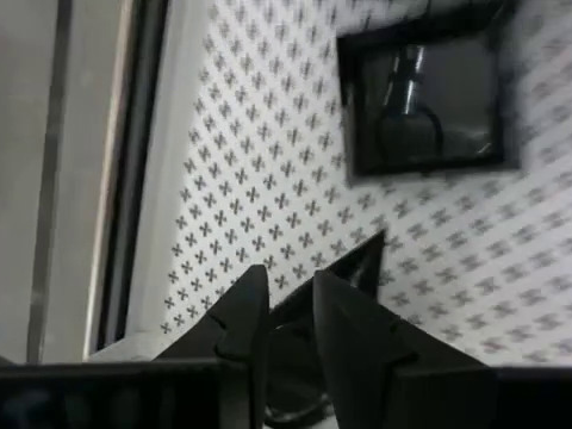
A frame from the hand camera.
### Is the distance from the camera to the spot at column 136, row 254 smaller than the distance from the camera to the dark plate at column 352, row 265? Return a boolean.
false

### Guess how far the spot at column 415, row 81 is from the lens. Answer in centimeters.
Looking through the camera, the spot at column 415, row 81 is about 15.8 centimeters away.

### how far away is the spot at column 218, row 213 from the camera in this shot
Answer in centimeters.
The picture puts the spot at column 218, row 213 at a depth of 20.3 centimeters.

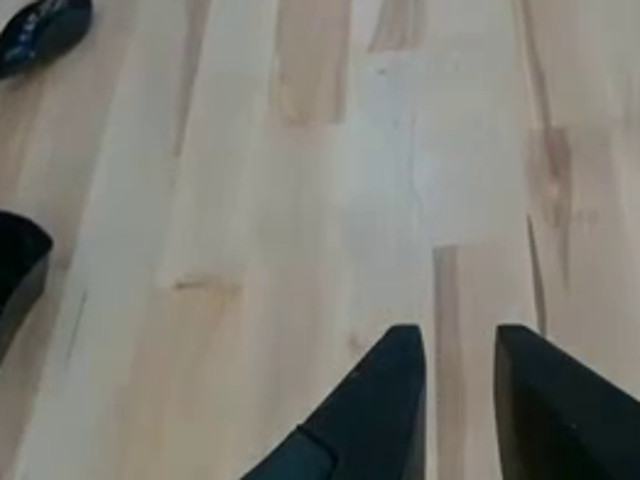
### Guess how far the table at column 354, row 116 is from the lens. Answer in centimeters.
Looking through the camera, the table at column 354, row 116 is about 41.3 centimeters away.

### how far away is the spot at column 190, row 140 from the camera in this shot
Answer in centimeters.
The picture puts the spot at column 190, row 140 at a depth of 42.8 centimeters.

